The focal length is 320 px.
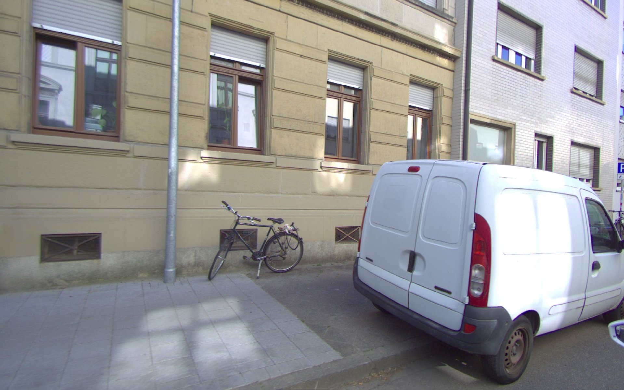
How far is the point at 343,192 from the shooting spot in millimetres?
6582

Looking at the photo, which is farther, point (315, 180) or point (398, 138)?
point (398, 138)

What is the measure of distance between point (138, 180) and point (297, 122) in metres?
2.83

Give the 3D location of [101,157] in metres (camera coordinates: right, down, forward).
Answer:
(-2.96, -0.53, 4.46)

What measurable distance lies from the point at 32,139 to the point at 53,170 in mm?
416

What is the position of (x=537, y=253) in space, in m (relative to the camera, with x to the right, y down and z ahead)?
(1.86, 0.45, 2.68)

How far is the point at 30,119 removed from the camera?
428cm

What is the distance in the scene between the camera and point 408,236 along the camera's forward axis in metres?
2.91

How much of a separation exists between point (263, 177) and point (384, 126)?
9.81ft

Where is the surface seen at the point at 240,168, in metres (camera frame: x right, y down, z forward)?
(-1.27, -0.48, 5.46)

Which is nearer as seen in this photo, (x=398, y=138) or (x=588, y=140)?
(x=398, y=138)

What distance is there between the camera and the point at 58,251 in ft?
13.8

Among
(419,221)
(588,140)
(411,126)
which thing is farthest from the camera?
(588,140)

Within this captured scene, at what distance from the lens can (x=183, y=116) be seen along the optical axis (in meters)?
4.97

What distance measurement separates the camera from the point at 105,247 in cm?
438

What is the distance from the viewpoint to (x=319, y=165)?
622cm

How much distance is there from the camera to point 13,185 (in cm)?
400

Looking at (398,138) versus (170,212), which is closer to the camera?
(170,212)

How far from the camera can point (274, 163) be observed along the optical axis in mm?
5748

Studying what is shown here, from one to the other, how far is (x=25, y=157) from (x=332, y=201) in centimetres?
470

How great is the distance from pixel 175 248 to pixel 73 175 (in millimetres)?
1617

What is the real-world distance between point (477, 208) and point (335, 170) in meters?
4.10

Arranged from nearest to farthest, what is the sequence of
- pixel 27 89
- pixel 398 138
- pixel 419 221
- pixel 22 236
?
pixel 419 221
pixel 22 236
pixel 27 89
pixel 398 138
